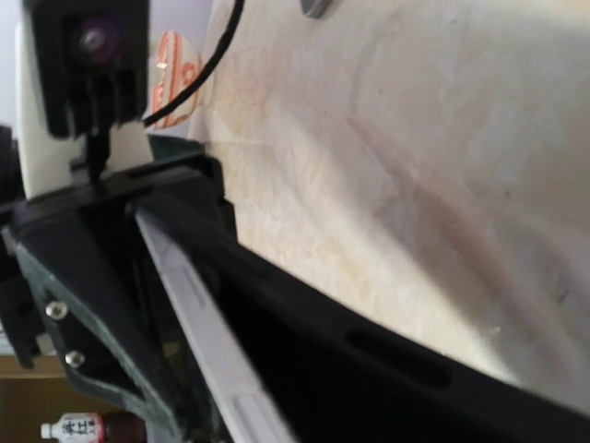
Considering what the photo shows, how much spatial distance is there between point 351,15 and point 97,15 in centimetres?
15.3

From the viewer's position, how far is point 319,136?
0.265 meters

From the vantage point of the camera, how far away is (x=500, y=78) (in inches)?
5.65

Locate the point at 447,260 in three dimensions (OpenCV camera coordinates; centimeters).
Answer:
(5.7, 1.4, 16.4)

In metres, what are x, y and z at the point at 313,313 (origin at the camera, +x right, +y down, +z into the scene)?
(0.004, 0.016, 0.082)

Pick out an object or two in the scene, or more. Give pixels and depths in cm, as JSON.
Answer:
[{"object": "phone", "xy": [198, 323], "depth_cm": 8.5}]

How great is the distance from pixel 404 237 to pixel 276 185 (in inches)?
5.87

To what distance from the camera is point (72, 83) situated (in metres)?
0.128

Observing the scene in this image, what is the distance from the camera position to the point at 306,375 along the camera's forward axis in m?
0.080

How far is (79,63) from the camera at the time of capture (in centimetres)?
12.5

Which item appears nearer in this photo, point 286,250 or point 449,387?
point 449,387

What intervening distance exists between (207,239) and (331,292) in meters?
0.147

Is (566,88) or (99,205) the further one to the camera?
(99,205)

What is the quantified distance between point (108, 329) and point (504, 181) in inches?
4.92

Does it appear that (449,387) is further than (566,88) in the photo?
No

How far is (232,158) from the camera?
1.402ft

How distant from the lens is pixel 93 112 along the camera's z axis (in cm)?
13.6

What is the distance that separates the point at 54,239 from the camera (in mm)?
134
